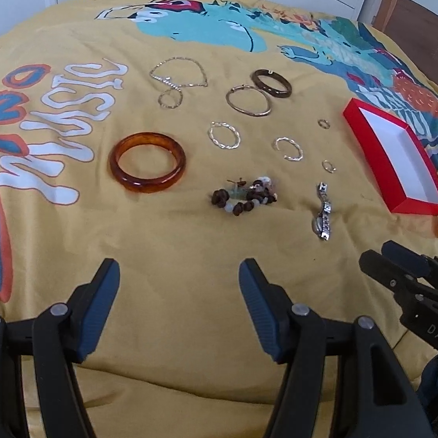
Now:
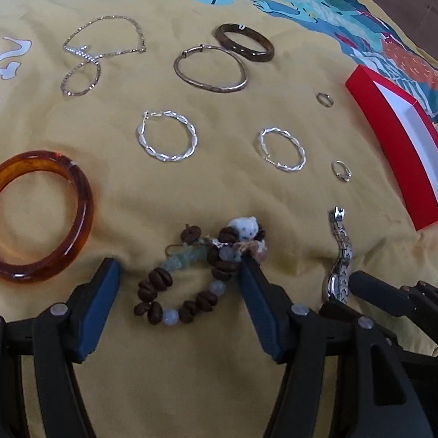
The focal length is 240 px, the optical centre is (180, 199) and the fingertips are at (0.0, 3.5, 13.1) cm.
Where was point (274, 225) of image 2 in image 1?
[281, 183]
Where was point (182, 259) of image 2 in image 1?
[233, 191]
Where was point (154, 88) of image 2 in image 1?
[215, 109]
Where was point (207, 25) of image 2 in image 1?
[247, 70]
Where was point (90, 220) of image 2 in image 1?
[184, 168]
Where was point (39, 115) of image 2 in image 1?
[149, 115]
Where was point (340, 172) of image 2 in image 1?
[327, 167]
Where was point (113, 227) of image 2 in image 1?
[197, 173]
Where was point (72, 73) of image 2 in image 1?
[164, 94]
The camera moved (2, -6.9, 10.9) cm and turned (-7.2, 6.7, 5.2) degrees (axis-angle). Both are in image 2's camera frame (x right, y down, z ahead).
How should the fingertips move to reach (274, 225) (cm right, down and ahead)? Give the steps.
Same point in image 1: (281, 183)
Lens distortion: too large to triangulate
Estimated depth ≈ 12.9 cm
Right of the camera ≈ 5.4 cm
Down from the camera ≈ 1.5 cm
Offset = (right, down, depth) − fingertips = (5.4, 1.5, 12.9) − (0.0, 3.5, 13.1) = (5.4, -2.0, -0.2) cm
Between the fingers? no
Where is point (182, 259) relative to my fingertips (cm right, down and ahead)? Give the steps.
Same point in image 1: (233, 191)
Lens distortion: small
Without the rotation = (233, 191) rotated by (7.2, -6.7, -5.2) degrees = (202, 157)
Parallax in y = 157 − 259 = -102 px
Pixels from centre = 157 − 199 = -42 px
Depth = (focal length × move down − pixels from centre × move ahead) / parallax = (240 × (-6.9) − (-42) × 10.9) / (-102) = (-1656 − (-457.8)) / (-102) = -1198.2 / (-102) = 11.7 cm
Right of the camera = (x − centre x) × depth / focal length = (182 − 180) × 11.7 / 240 = 0.1 cm
Down from the camera = (y − centre y) × depth / focal length = (259 − 199) × 11.7 / 240 = 2.9 cm
Offset = (right, down, depth) − fingertips = (0.1, 2.9, 11.7) − (0.0, 3.5, 13.1) = (0.1, -0.6, -1.4) cm
Between the fingers? yes
